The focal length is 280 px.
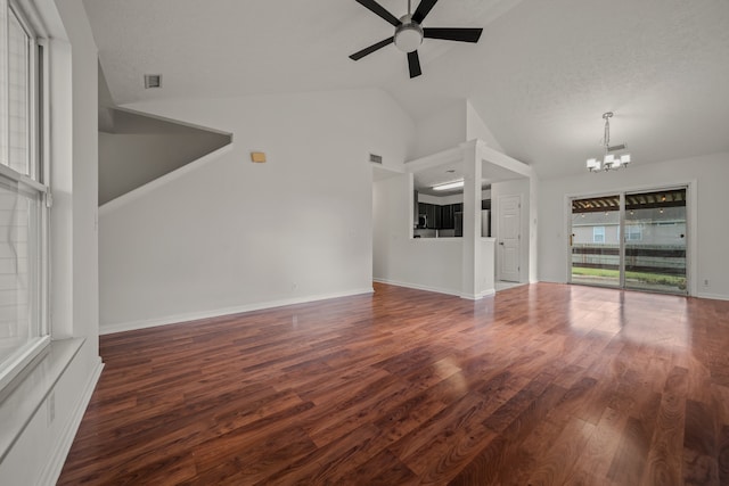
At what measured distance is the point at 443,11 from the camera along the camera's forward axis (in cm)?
328

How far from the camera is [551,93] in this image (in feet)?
14.6

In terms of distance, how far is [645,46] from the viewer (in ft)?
11.5

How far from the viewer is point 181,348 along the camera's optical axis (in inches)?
101

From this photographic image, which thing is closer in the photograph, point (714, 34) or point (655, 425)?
point (655, 425)

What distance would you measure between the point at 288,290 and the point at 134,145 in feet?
11.9

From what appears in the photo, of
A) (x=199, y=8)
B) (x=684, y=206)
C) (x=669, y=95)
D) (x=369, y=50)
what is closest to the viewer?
(x=199, y=8)

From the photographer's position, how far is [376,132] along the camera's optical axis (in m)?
5.44

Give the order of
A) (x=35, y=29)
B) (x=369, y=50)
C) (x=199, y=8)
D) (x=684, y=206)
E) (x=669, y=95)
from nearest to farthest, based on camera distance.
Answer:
(x=35, y=29) < (x=199, y=8) < (x=369, y=50) < (x=669, y=95) < (x=684, y=206)

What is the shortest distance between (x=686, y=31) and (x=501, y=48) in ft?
6.53

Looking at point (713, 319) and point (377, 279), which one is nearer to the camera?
point (713, 319)

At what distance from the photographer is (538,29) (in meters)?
3.73

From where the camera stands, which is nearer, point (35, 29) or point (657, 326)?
point (35, 29)

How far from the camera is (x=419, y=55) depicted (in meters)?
4.43

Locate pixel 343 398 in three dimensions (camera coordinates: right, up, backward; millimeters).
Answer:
(-134, -990, -1753)

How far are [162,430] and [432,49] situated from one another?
535 centimetres

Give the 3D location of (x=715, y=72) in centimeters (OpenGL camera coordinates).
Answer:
(458, 223, -360)

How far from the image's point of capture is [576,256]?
647 cm

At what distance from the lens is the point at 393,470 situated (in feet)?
3.93

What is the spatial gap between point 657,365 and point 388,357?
2.14 m

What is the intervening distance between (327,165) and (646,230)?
6.56m

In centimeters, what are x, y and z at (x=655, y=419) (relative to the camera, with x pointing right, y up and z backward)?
(163, -99, -155)

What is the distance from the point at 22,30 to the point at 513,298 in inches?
230
